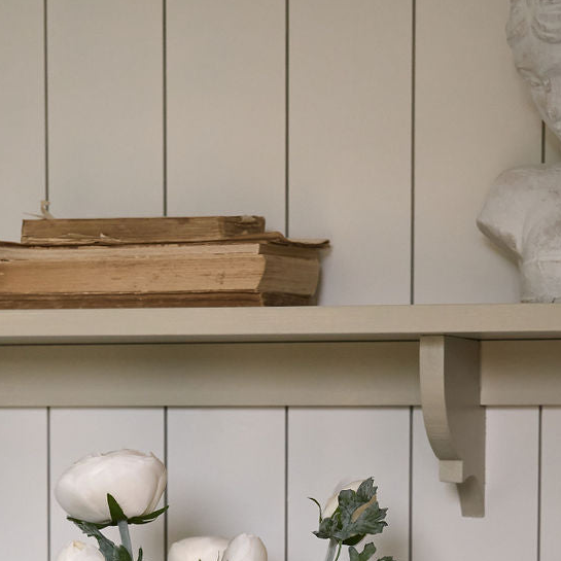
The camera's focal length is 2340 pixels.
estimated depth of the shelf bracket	165 cm
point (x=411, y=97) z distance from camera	172 cm
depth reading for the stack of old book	163 cm
